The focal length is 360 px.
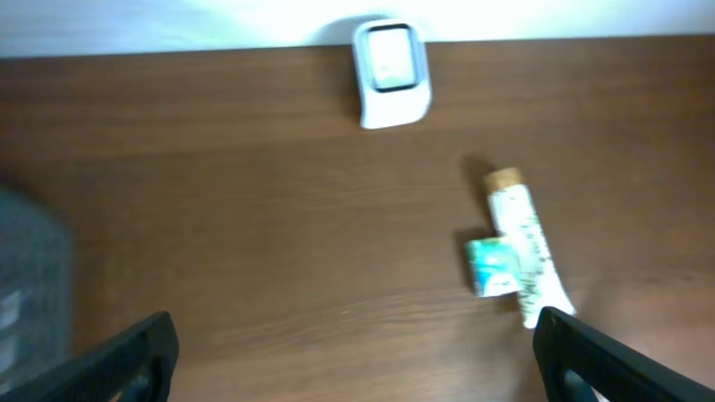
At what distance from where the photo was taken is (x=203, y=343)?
1.447ft

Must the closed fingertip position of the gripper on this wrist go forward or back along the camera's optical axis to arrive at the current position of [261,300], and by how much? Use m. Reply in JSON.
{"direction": "forward", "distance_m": 0.366}

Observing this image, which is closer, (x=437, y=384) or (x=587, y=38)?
(x=437, y=384)

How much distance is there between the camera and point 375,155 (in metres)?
0.53

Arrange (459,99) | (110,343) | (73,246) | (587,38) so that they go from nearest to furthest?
1. (110,343)
2. (73,246)
3. (459,99)
4. (587,38)

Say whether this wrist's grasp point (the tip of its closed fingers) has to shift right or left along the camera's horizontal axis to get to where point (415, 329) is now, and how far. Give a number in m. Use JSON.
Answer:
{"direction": "right", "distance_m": 0.076}

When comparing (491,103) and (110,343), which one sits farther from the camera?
(491,103)

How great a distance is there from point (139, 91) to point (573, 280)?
2.215 ft

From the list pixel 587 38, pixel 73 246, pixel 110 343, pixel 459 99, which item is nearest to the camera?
pixel 110 343

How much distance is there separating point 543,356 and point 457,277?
1.397 feet

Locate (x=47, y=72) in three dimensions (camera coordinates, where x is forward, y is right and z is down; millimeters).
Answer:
(491, -426, -178)

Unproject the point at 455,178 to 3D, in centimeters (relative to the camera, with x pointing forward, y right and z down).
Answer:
(53.4, 14.2, -3.5)

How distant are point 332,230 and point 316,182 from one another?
0.232 ft

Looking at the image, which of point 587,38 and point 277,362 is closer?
point 277,362

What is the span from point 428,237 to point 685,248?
41.6 cm

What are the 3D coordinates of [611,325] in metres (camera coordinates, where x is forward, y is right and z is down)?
(0.515, 0.364, 0.177)

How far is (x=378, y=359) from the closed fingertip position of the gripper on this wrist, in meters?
0.41

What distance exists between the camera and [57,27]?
453 millimetres

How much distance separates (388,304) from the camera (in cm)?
48.1

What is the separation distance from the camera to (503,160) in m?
0.55

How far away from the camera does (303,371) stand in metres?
0.45

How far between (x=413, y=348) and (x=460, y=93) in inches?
15.17

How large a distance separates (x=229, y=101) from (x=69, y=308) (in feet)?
1.07

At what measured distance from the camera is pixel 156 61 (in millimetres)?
515

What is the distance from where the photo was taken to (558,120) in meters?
0.58

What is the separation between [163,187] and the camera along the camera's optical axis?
47.7 centimetres

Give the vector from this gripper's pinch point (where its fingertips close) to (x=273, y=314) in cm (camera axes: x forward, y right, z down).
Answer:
(36.4, -10.7, 10.9)
